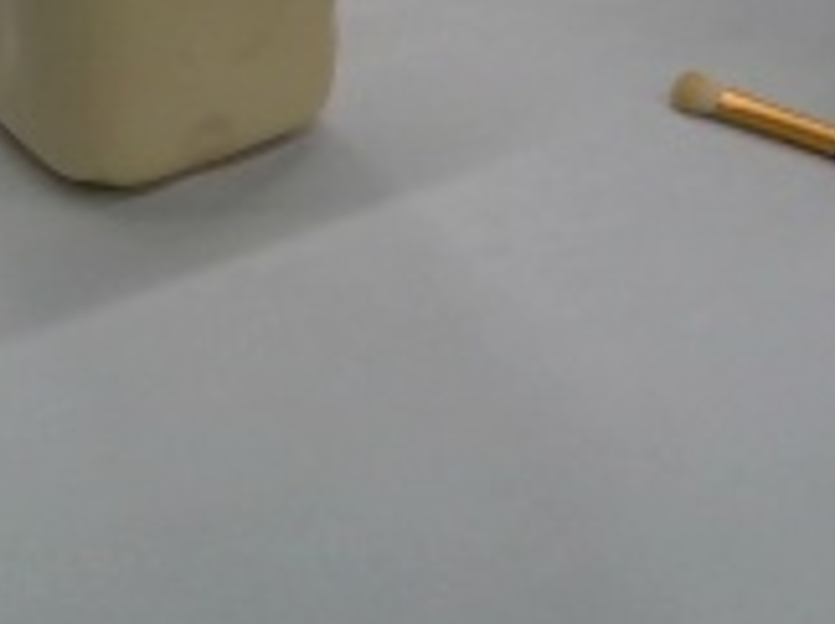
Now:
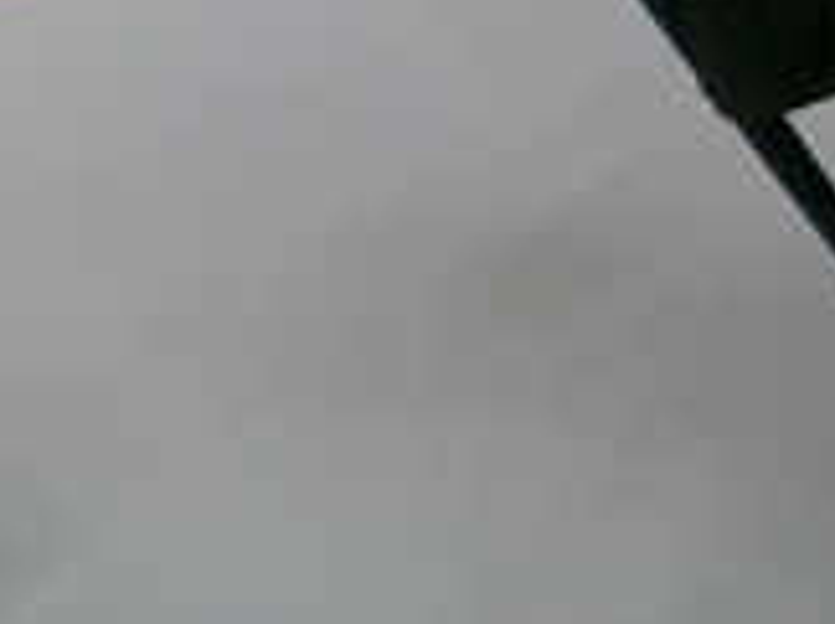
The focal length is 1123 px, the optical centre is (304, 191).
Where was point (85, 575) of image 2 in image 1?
[533, 157]
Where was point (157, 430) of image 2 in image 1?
[565, 90]
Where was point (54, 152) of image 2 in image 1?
out of view
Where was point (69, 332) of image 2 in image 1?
[482, 32]
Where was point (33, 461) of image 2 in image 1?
[477, 97]
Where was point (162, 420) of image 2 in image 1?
[568, 85]
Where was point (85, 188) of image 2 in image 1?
out of view
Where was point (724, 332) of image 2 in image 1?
out of view
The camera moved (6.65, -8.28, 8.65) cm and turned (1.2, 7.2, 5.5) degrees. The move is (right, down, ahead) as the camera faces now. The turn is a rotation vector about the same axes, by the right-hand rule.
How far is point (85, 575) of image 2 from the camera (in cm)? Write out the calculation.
Match in image 1: (533, 157)
Lens distortion: small
Corrected for the turn = (533, 157) rotated by (-1.2, -7.2, -5.5) degrees = (386, 166)
Disparity in y = 166 - 575 = -409 px
Pixels from centre = 166 - 191 = -25 px
Depth = (focal length × move down - pixels from centre × move ahead) / disparity = (1123 × (-8.28) - (-25) × 8.65) / (-409) = (-9298.44 - (-216.25)) / (-409) = -9082.19 / (-409) = 22.2 cm
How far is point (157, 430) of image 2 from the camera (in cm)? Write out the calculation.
Match in image 1: (565, 90)
Lens distortion: small
Corrected for the turn = (565, 90) rotated by (-1.2, -7.2, -5.5) degrees = (410, 98)
Disparity in y = 98 - 430 = -332 px
Pixels from centre = 98 - 191 = -93 px
Depth = (focal length × move down - pixels from centre × move ahead) / disparity = (1123 × (-8.28) - (-93) × 8.65) / (-332) = (-9298.44 - (-804.45)) / (-332) = -8493.99 / (-332) = 25.6 cm
